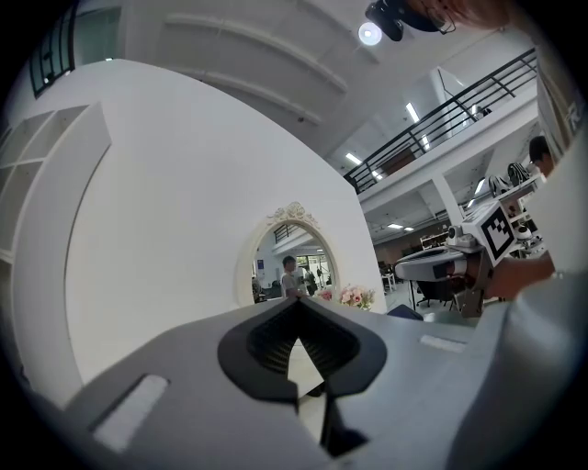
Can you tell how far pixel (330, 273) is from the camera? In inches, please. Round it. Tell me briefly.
The estimated depth of pixel (330, 273) from the camera is 29 inches.
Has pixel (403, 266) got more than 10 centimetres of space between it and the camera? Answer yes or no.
yes
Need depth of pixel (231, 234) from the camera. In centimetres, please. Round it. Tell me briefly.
The range from the camera to pixel (231, 234) is 49 centimetres.
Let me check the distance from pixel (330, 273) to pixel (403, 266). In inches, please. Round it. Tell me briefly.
The real-world distance between pixel (330, 273) and pixel (403, 266) is approximately 23 inches.
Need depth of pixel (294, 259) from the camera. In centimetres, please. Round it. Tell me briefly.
From where the picture was taken, pixel (294, 259) is about 64 centimetres away.
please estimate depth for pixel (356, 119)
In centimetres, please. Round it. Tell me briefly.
From where the picture was taken, pixel (356, 119) is about 337 centimetres away.
